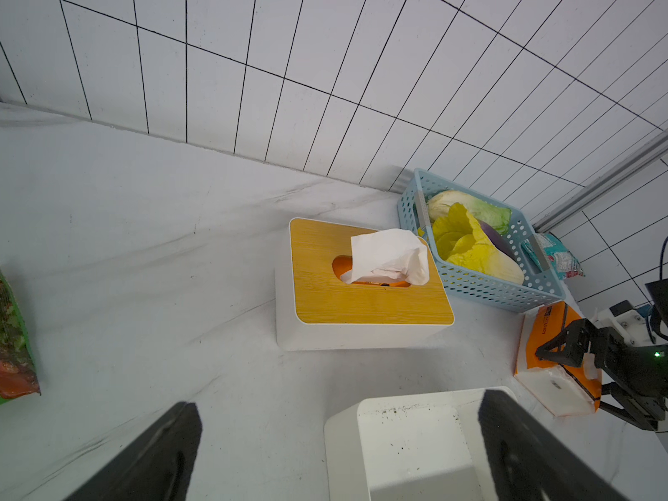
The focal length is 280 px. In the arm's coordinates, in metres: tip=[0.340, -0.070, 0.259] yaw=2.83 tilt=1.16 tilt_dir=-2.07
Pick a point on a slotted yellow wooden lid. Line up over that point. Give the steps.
Slotted yellow wooden lid: at (330, 301)
Where the gripper would land: (226, 457)
Gap right in the image ≈ 0.070 m
Gap up in the image ≈ 0.125 m
Image right, in the arm's axes = (cos(yaw), sin(yaw)) = (cos(2.83), sin(2.83)) = (-0.952, 0.307)
Image up, in the arm's axes = (-sin(yaw), cos(yaw)) = (-0.307, -0.952)
Move = gap right × image right + gap up × image up = 0.070 × (-0.952, 0.307) + 0.125 × (-0.307, -0.952) = (-0.105, -0.098) m
Goal = tip + move = (0.340, -0.070) + (-0.105, -0.098) = (0.235, -0.168) m
Length of the move = √((-0.105)² + (-0.098)²) = 0.144 m
Lined up before the move (within 0.02 m)? 0.144 ≥ 0.02, so no
